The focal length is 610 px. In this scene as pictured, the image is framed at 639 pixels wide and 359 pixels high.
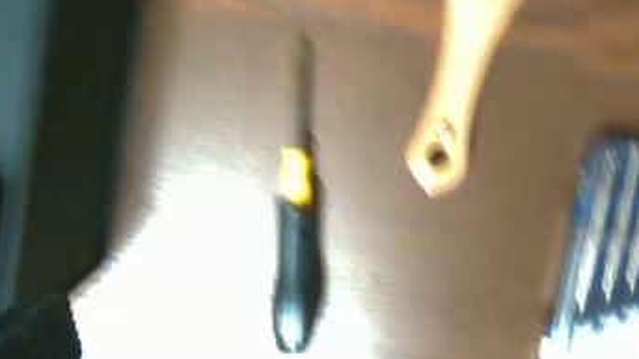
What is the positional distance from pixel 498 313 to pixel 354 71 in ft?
0.452

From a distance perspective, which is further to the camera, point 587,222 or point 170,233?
point 170,233

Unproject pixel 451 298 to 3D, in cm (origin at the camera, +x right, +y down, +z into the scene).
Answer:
(6.5, 5.8, 30.0)

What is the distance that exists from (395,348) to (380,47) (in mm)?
150

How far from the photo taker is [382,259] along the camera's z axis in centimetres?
30.0

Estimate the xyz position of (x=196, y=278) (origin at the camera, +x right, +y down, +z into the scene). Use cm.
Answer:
(-6.1, 4.9, 31.4)

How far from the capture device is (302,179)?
29.0 cm

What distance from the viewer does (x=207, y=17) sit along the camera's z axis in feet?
0.927

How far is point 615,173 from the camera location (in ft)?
0.887

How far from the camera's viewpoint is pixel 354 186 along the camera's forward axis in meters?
0.293

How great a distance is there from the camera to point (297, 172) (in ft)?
0.953

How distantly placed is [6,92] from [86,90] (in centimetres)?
7.4

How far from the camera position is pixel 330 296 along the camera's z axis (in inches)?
12.13

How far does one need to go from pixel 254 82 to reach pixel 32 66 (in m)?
0.101

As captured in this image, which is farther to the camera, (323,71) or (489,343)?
(489,343)

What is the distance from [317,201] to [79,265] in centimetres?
11.2

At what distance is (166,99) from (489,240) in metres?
0.170

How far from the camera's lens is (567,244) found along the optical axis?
28.7 cm

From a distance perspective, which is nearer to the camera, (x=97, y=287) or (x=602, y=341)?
(x=602, y=341)

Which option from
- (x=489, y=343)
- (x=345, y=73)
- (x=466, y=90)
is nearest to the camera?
(x=466, y=90)

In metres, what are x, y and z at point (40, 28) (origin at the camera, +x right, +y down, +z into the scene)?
(-0.096, -0.052, 0.211)

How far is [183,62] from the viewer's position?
11.39 inches

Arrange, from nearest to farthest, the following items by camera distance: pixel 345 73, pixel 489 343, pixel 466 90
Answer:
1. pixel 466 90
2. pixel 345 73
3. pixel 489 343
